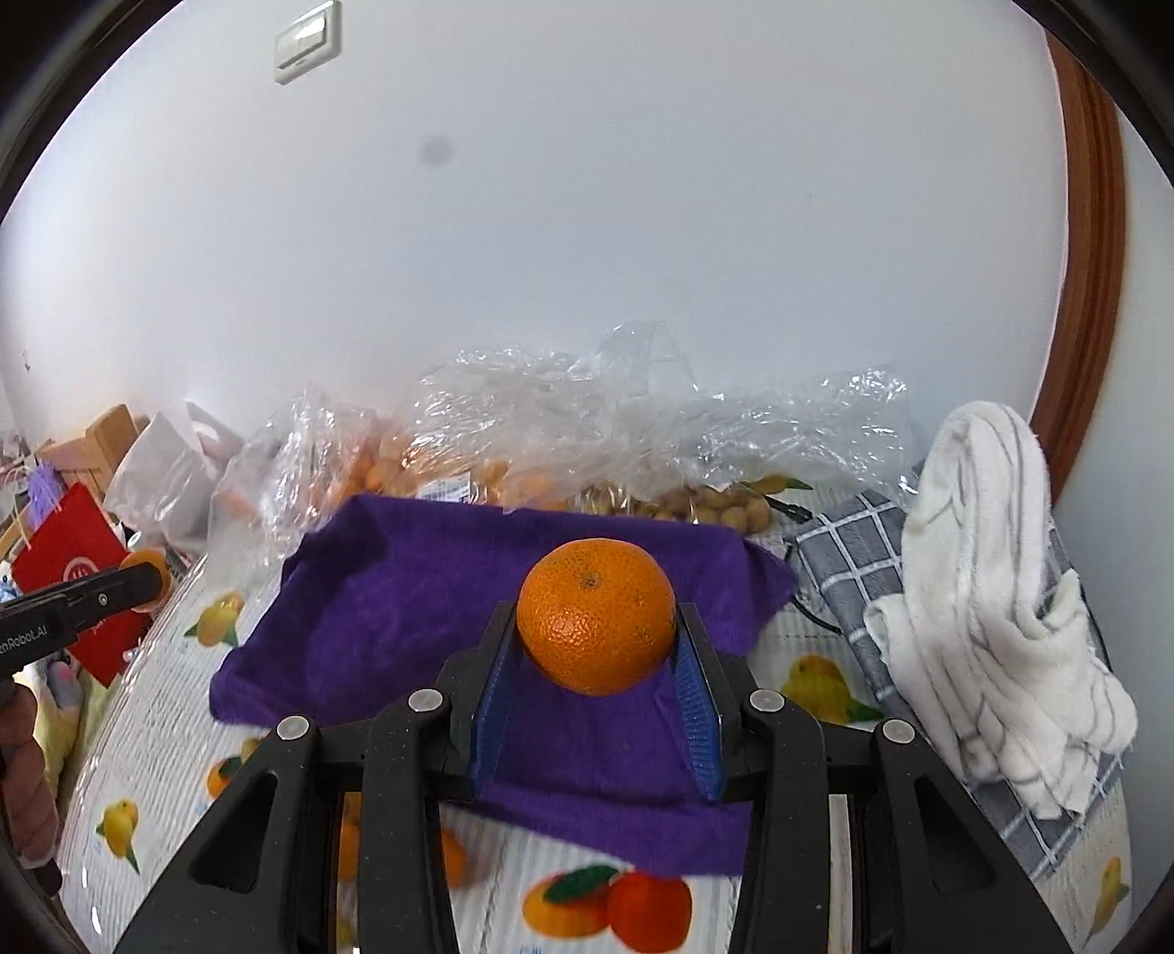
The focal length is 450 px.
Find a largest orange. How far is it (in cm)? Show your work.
Location: (596, 604)
Edge pixels: (530, 656), (663, 574)
Size in pixels = sqrt((663 - 530)**2 + (656 - 574)**2) = 156 px
Real size ~ 3.7 cm
Depth = focal length * real size / size in pixels = 450 * 3.7 / 156 = 10.7 cm
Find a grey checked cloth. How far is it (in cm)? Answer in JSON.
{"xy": [850, 548], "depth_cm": 27.9}
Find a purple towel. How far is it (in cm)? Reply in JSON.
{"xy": [401, 584], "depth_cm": 32.8}
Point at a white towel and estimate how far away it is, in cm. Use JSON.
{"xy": [955, 674], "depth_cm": 17.9}
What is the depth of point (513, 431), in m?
0.370
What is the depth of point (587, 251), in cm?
33.4
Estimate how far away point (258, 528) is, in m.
0.394
